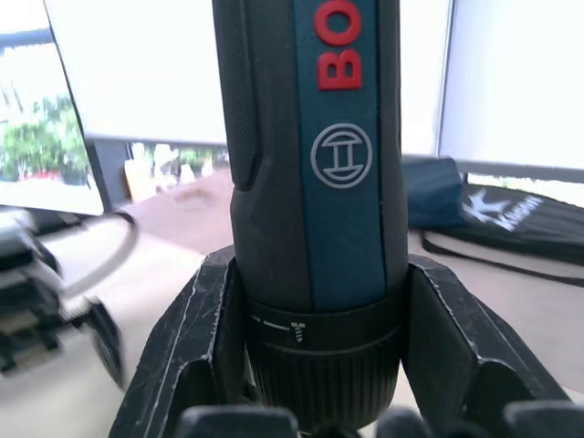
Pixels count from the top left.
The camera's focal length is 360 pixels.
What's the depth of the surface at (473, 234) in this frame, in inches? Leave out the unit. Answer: 20.0
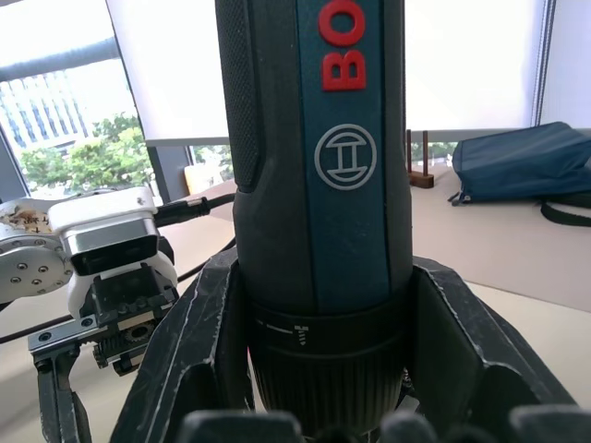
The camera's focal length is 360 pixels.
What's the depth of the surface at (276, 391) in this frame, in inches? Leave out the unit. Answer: 3.1
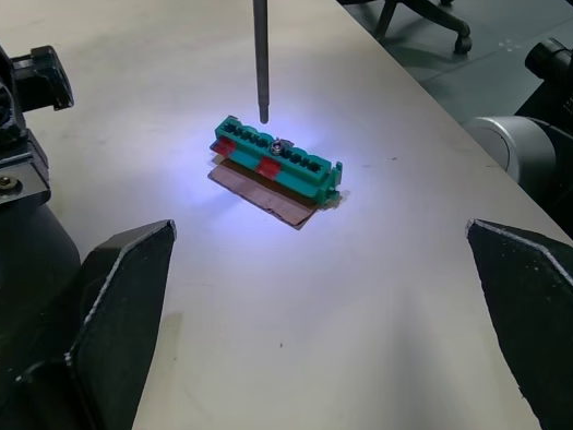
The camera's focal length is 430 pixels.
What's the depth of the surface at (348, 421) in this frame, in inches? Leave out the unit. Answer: 4.2
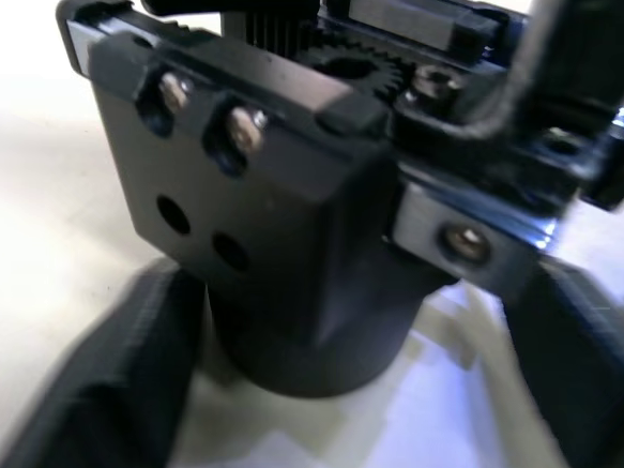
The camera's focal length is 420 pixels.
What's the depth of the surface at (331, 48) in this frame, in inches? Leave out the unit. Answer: 2.8
